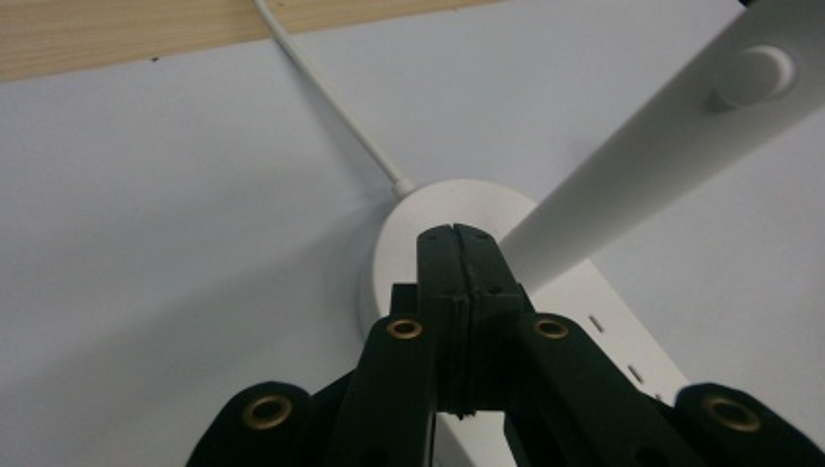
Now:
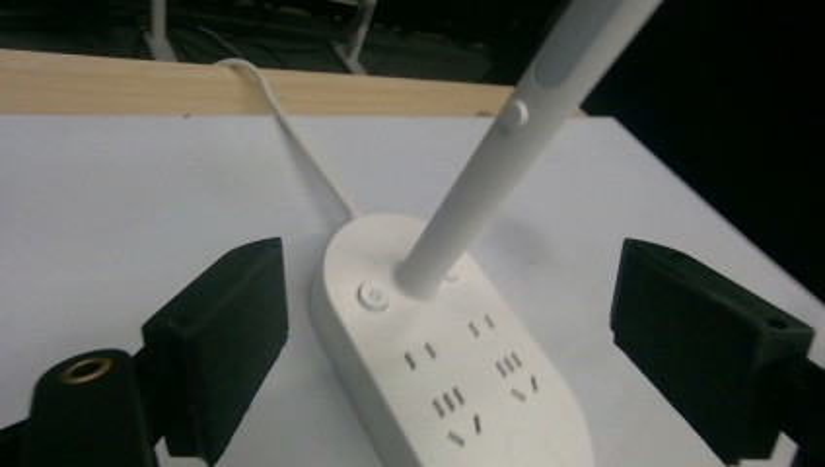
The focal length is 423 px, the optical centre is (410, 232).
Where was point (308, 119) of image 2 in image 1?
[317, 35]
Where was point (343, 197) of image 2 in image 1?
[383, 157]
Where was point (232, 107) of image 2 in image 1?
[217, 30]
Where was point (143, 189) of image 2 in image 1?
[115, 186]
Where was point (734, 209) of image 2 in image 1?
out of view
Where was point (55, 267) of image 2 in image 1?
[17, 328]
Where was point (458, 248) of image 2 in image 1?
[574, 260]
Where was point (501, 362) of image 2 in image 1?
hidden
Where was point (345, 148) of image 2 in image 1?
[373, 74]
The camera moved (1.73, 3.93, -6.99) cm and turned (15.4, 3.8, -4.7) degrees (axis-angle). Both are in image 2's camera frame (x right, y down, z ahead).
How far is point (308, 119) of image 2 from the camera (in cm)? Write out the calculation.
In image 1: (317, 35)
Lens distortion: small
Without the rotation = (317, 35) rotated by (-15.4, -3.8, 4.7) degrees = (307, 151)
Disparity in y = 151 - 119 = 32 px
Pixels from centre = 151 - 232 = -81 px
Depth = (focal length × move down - pixels from centre × move ahead) / disparity = (423 × 3.93 - (-81) × (-6.99)) / 32 = (1662.39 - 566.19) / 32 = 1096.2 / 32 = 34.3 cm
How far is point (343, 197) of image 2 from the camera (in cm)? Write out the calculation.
In image 1: (383, 157)
Lens distortion: small
Without the rotation = (383, 157) rotated by (-15.4, -3.8, 4.7) degrees = (357, 268)
Disparity in y = 268 - 197 = 71 px
Pixels from centre = 268 - 232 = 36 px
Depth = (focal length × move down - pixels from centre × move ahead) / disparity = (423 × 3.93 - 36 × (-6.99)) / 71 = (1662.39 - (-251.64)) / 71 = 1914.03 / 71 = 27.0 cm
